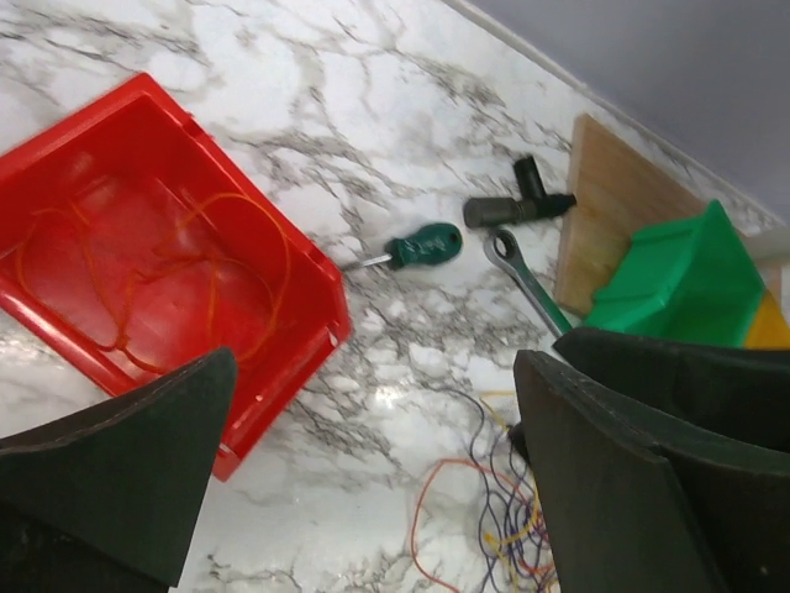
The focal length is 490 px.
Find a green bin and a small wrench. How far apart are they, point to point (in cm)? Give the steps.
Green bin: at (657, 289), depth ~ 41.3 cm
Small wrench: at (500, 246), depth ~ 44.6 cm
Gap in the image plane ~ 13.5 cm
Depth gap = 44.6 - 41.3 = 3.3 cm
Straight-line distance = sqrt(gap in the image plane**2 + depth gap**2) = sqrt(13.5**2 + 3.3**2) = 13.9 cm
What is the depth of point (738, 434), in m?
0.182
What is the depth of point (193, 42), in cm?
32.8
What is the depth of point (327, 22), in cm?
38.6
